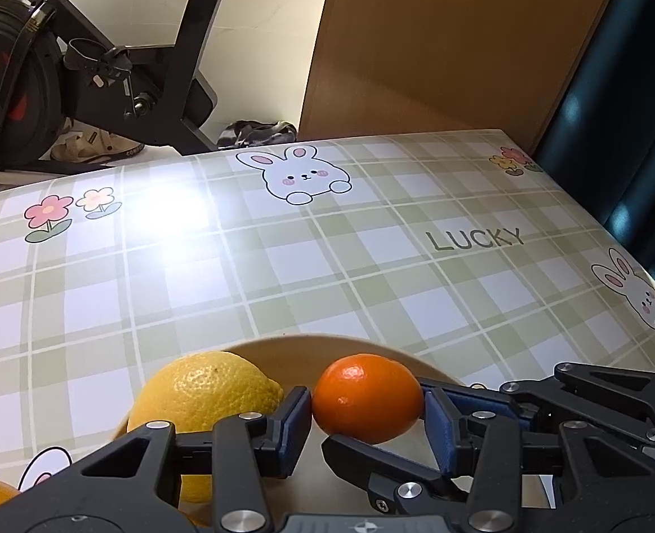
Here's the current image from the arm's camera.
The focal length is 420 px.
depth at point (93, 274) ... 23.0 centimeters
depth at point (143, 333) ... 20.9 centimeters
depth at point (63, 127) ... 93.3 centimeters
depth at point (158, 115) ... 84.9 centimeters
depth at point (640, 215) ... 40.2 centimeters
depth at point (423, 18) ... 40.9 centimeters
